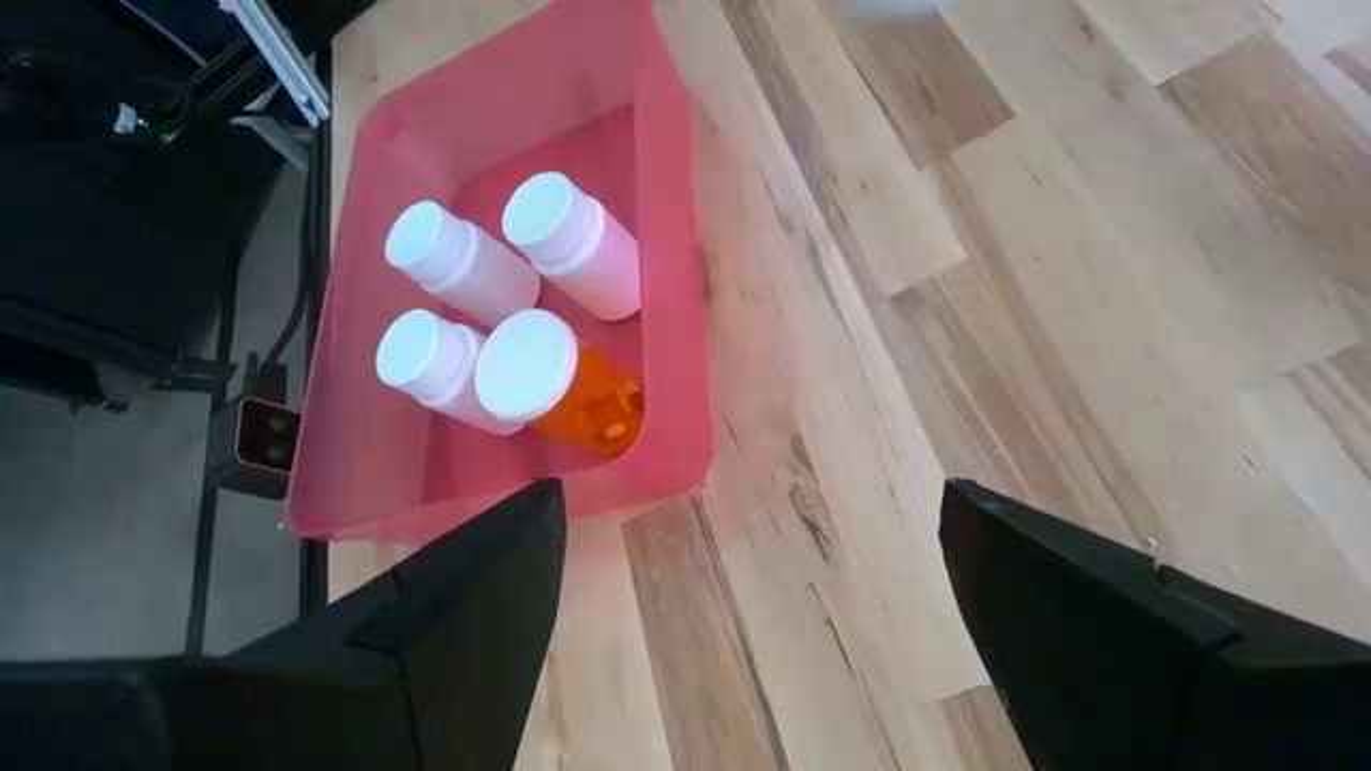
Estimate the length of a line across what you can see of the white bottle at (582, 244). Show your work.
Actual span ≈ 3.8 cm
Edge pixels: (549, 278), (611, 216)
Apparent span = √((611 - 549)² + (278 - 216)²) = 88 px
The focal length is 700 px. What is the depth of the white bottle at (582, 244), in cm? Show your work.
Depth = focal length × actual span / apparent span = 700 × 3.8 / 88 = 30.2 cm
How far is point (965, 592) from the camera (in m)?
0.098
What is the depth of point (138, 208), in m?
2.141
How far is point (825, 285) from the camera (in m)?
0.298
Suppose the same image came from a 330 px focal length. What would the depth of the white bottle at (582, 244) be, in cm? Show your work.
Depth = focal length × actual span / apparent span = 330 × 3.8 / 88 = 14.2 cm
